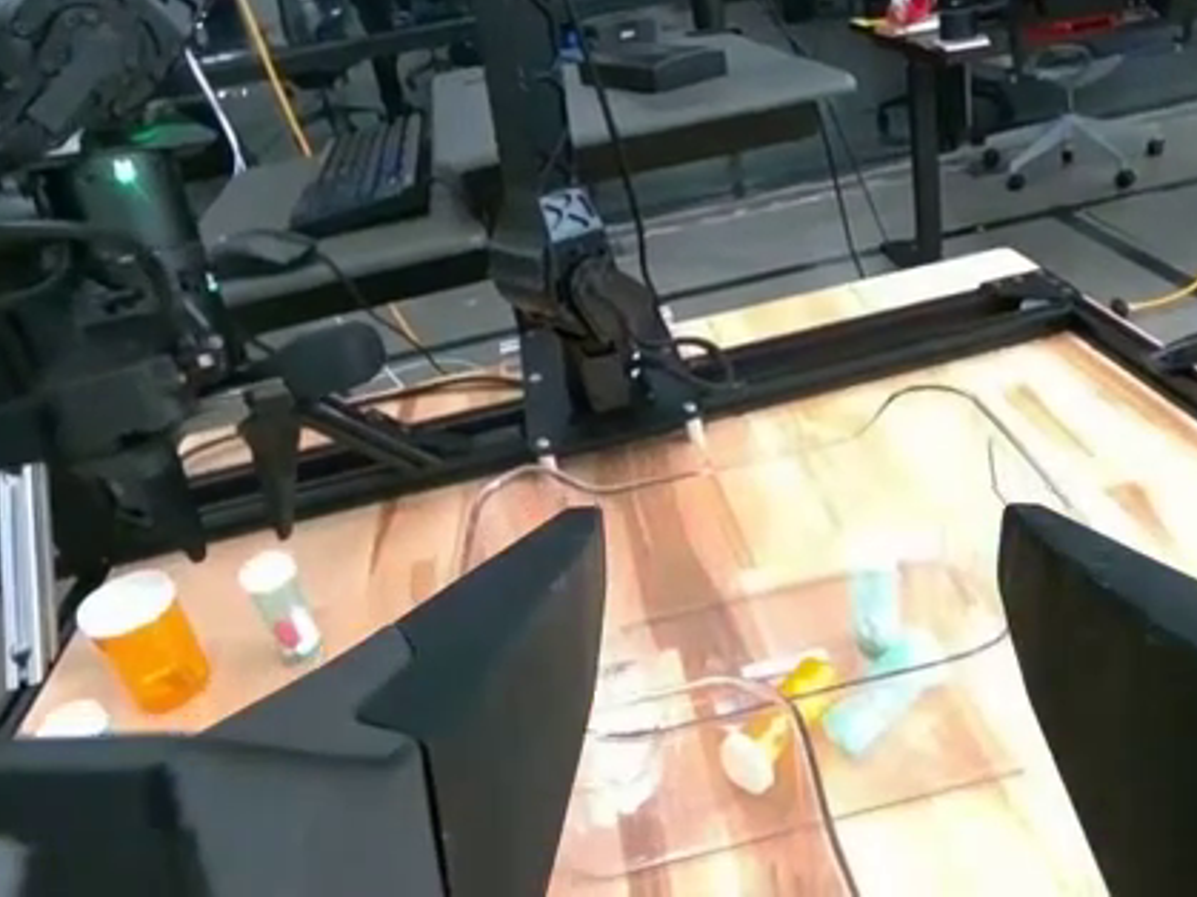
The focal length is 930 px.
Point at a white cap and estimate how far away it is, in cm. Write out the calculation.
Pixel: (744, 755)
Edges: (722, 739), (771, 788)
Apparent size = √((771 - 722)² + (788 - 739)²) = 69 px
Real size ≈ 2.9 cm
Distance = focal length × real size / apparent size = 930 × 2.9 / 69 = 39.1 cm
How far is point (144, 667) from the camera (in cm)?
48.7
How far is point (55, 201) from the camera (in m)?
0.399
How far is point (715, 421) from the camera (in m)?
0.686
